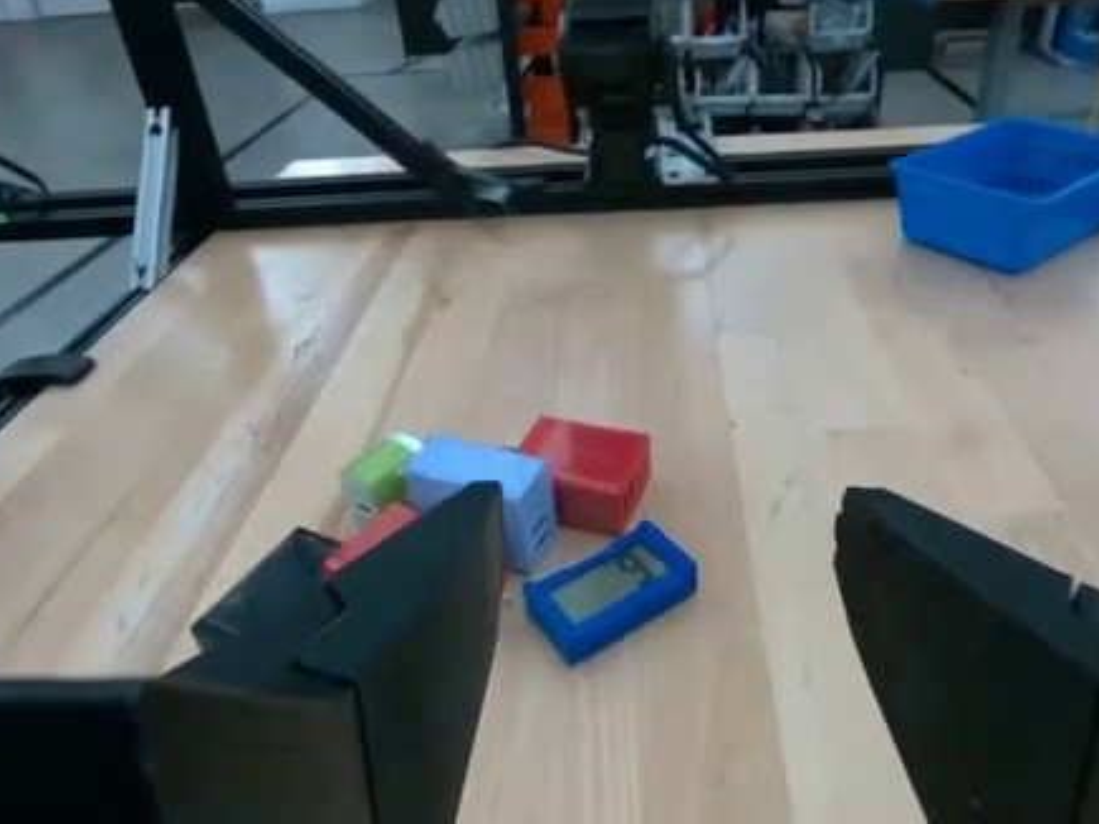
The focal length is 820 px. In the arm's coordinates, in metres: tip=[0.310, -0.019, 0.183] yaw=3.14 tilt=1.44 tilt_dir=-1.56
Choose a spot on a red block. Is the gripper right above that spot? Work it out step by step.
Red block: at (584, 471)
Going straight down, the gripper lands: below the picture
Error right in the picture ≈ -0.022 m
Error up in the picture ≈ 0.211 m
Picture right, in the arm's axes = (cos(yaw), sin(yaw)) = (cos(3.14), sin(3.14)) = (-1.000, 0.002)
Picture up, in the arm's axes = (-sin(yaw), cos(yaw)) = (-0.002, -1.000)
Move = error right × picture right + error up × picture up = -0.022 × (-1.000, 0.002) + 0.211 × (-0.002, -1.000) = (0.022, -0.211) m
Target = tip + move = (0.310, -0.019) + (0.022, -0.211) = (0.332, -0.230) m
Length of the move = √(0.022² + (-0.211)²) = 0.212 m
Lined up (within 0.02 m)? 0.212 ≥ 0.02, so no
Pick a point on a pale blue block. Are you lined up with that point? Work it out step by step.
Pale blue block: at (461, 463)
Going straight down, the gripper lands: below the picture
Error right in the picture ≈ -0.073 m
Error up in the picture ≈ 0.198 m
Picture right, in the arm's axes = (cos(yaw), sin(yaw)) = (cos(3.14), sin(3.14)) = (-1.000, 0.002)
Picture up, in the arm's axes = (-sin(yaw), cos(yaw)) = (-0.002, -1.000)
Move = error right × picture right + error up × picture up = -0.073 × (-1.000, 0.002) + 0.198 × (-0.002, -1.000) = (0.073, -0.198) m
Target = tip + move = (0.310, -0.019) + (0.073, -0.198) = (0.383, -0.217) m
Length of the move = √(0.073² + (-0.198)²) = 0.211 m
Lined up (within 0.02 m)? 0.211 ≥ 0.02, so no
